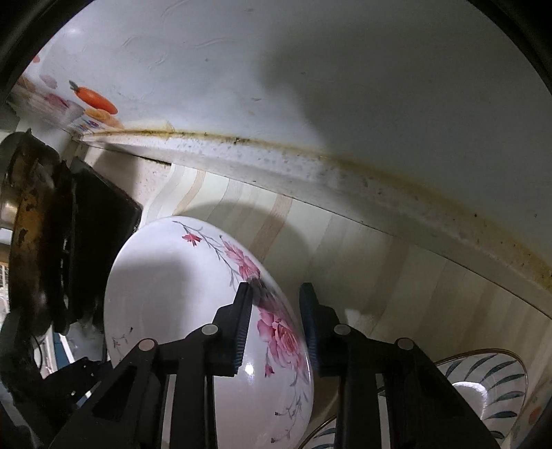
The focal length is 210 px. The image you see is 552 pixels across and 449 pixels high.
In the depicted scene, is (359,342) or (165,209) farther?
(165,209)

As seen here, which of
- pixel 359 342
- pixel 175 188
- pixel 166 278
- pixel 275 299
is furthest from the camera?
pixel 175 188

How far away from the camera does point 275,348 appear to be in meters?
0.103

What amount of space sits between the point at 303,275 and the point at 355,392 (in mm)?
90

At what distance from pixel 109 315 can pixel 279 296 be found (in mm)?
163

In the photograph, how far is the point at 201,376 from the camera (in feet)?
0.161

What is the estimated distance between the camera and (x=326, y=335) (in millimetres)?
72

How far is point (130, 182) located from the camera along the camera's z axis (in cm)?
23.2

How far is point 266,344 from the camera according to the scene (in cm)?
10.7

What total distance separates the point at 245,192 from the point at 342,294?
0.326ft

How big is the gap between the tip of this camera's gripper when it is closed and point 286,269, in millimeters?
16

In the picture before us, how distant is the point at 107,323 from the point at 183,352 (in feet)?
0.494

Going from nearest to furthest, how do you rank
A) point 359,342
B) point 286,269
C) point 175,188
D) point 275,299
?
point 359,342 < point 275,299 < point 286,269 < point 175,188

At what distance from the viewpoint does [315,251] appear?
13.3 cm

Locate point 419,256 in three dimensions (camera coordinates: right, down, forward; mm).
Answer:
(86, 14, 107)

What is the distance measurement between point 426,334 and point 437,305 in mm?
19

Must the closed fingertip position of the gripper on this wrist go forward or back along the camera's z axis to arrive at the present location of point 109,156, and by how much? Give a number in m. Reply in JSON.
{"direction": "forward", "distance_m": 0.162}

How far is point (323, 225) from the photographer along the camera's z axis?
0.133m

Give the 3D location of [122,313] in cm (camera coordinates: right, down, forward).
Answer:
(-13.9, 7.3, 14.7)

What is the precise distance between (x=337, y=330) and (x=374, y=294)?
5.7 cm

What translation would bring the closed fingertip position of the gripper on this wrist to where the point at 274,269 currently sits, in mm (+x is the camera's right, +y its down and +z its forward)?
(-2, -12, 11)

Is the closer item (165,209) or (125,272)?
(125,272)

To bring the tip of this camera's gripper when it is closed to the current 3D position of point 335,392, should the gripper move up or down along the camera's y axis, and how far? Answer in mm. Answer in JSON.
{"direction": "down", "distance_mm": 70}

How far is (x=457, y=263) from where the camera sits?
0.096 m

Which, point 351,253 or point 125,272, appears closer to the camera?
point 351,253

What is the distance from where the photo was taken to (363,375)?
4.9cm

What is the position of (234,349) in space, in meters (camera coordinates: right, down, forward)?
(-0.014, 0.041, 0.066)
